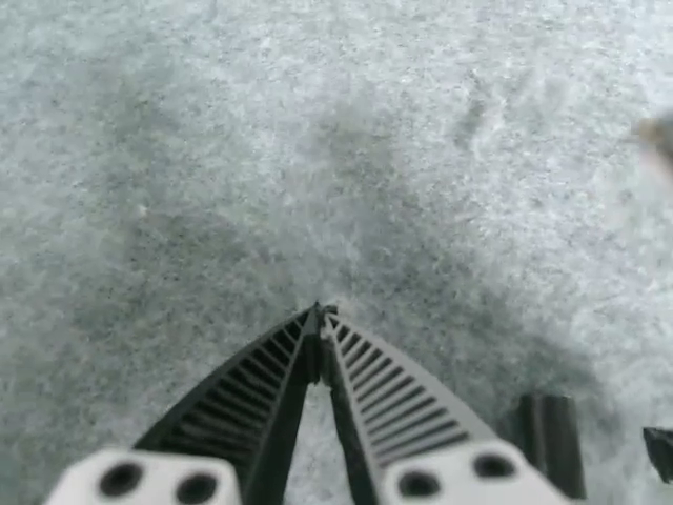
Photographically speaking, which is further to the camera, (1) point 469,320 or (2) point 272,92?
(2) point 272,92

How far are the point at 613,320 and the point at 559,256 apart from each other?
32 mm

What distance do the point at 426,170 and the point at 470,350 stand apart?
8.1 centimetres

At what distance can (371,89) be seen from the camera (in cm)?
22.9

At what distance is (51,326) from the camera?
17.6cm

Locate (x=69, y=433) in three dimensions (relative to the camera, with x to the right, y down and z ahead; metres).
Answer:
(-0.091, 0.062, 0.162)

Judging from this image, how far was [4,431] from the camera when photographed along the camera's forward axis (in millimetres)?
161

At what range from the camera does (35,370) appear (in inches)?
6.69

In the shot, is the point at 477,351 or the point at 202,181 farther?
the point at 202,181

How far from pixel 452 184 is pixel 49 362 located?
17.4 cm

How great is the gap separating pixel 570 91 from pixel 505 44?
0.041 meters

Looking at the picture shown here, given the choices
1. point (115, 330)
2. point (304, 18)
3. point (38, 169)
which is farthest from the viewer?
point (304, 18)

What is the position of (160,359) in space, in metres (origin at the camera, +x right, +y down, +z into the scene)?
(-0.064, 0.039, 0.173)

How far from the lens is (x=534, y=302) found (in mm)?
191

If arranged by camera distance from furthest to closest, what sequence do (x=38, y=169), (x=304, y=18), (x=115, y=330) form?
(x=304, y=18), (x=38, y=169), (x=115, y=330)

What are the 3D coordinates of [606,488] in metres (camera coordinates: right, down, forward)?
(0.094, 0.082, 0.165)

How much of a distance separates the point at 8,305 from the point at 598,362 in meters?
0.225

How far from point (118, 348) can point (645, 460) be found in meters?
0.195

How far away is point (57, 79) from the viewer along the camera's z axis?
0.221m

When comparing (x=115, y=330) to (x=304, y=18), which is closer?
(x=115, y=330)

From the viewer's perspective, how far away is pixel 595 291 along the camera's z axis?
19.4cm

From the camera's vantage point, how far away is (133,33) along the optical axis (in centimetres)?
23.4

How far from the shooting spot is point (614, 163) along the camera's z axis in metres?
0.221
